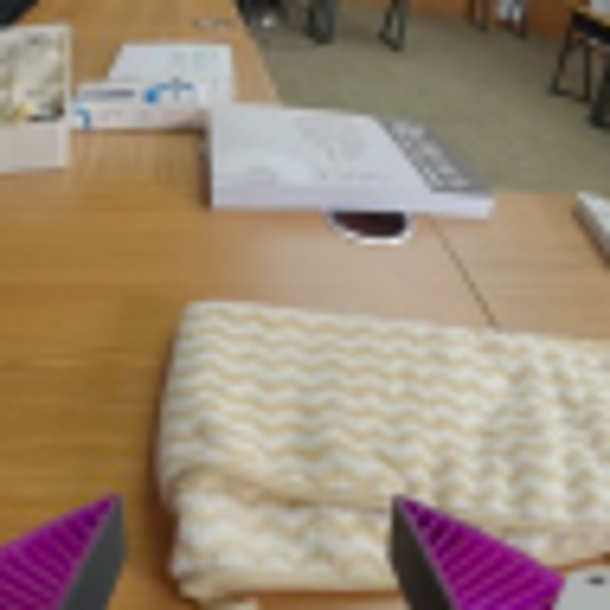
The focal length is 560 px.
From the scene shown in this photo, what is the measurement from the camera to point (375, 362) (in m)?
0.350

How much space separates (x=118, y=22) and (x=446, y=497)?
1.087 metres

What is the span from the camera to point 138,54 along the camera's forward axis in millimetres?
821

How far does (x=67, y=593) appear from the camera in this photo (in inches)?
3.74

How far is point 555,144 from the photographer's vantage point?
117.18 inches

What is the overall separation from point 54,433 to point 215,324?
0.397 feet

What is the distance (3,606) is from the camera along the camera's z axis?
0.085 meters

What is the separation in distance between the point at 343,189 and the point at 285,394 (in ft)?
0.844

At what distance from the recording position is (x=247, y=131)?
0.580m

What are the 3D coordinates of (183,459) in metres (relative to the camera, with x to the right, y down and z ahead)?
(-0.059, 0.076, 0.266)

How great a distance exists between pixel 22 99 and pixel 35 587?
547mm

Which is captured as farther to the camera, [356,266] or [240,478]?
[356,266]

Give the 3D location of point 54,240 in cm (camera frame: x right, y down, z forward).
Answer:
(-20.9, -5.4, 43.6)

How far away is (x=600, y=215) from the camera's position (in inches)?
22.50

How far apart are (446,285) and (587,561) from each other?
256 millimetres

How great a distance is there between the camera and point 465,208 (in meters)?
0.547

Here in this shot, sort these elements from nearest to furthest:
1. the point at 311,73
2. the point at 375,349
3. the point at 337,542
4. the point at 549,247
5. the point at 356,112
the point at 337,542, the point at 375,349, the point at 549,247, the point at 356,112, the point at 311,73

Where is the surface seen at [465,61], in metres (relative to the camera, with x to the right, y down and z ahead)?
(1.326, -1.954, 4.118)

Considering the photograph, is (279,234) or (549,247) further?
(549,247)

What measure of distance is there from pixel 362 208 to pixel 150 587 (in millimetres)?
389

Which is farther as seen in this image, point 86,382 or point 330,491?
point 86,382

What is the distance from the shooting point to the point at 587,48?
3.832 m

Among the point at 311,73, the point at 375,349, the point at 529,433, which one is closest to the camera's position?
the point at 529,433
